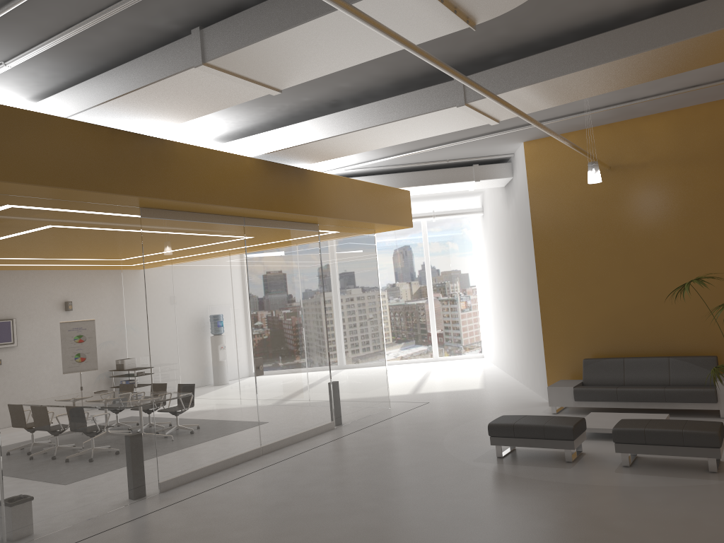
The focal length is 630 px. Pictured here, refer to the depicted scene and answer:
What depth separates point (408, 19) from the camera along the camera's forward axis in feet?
15.9

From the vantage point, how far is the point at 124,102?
242 inches

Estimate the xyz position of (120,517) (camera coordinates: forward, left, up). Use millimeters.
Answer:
(6374, 2455, -2498)

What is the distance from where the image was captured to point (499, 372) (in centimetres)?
1514

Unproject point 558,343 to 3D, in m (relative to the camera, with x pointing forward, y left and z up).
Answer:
(10.60, -3.33, -1.21)

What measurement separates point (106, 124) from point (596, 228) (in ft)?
24.7

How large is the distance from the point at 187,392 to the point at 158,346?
710 millimetres

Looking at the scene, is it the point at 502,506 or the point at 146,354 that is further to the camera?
the point at 146,354

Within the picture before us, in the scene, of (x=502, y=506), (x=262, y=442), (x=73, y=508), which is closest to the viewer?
(x=502, y=506)

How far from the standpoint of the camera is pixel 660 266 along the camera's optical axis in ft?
32.0

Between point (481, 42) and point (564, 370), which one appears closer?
point (481, 42)

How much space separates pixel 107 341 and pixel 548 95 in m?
5.46

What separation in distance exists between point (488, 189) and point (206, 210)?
893 centimetres

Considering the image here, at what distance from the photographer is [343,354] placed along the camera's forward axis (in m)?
10.4

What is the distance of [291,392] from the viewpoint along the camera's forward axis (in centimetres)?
922

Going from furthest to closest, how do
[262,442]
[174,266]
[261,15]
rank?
[262,442], [174,266], [261,15]

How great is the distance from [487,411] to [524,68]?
5845 mm

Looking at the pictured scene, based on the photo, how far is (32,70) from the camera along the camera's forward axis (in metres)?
6.14

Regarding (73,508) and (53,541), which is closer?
(53,541)

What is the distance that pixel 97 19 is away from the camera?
516 cm

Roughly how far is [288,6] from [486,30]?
2.21 meters

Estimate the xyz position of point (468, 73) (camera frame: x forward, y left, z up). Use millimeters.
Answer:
(7258, -1232, 2296)

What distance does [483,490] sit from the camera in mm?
6239
